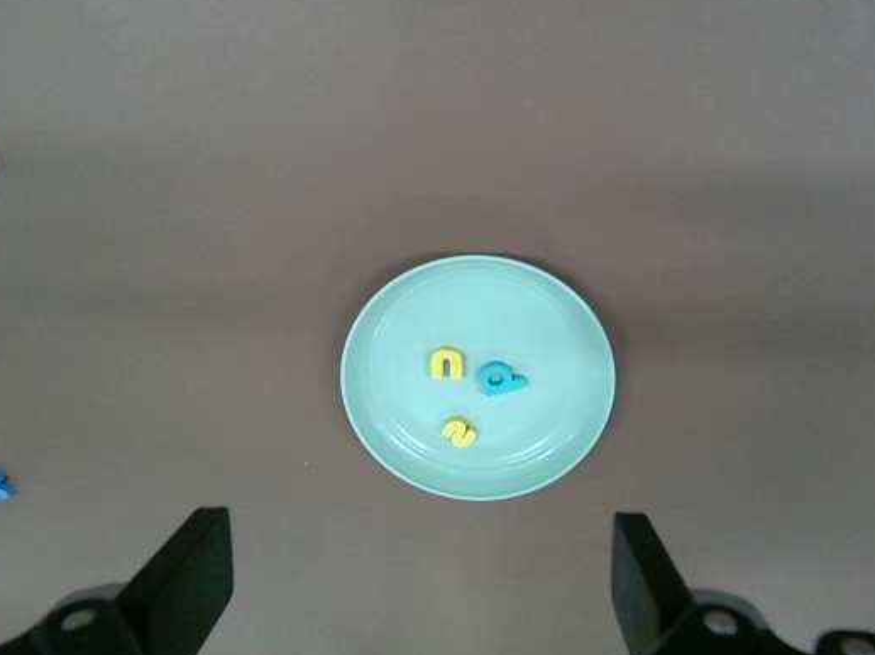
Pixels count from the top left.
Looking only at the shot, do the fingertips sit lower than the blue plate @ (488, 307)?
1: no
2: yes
2: yes
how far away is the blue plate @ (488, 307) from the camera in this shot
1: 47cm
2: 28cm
1: 47cm
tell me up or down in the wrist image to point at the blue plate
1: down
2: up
2: up
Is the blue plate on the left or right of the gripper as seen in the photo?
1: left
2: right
2: right
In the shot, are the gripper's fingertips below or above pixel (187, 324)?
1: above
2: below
2: below
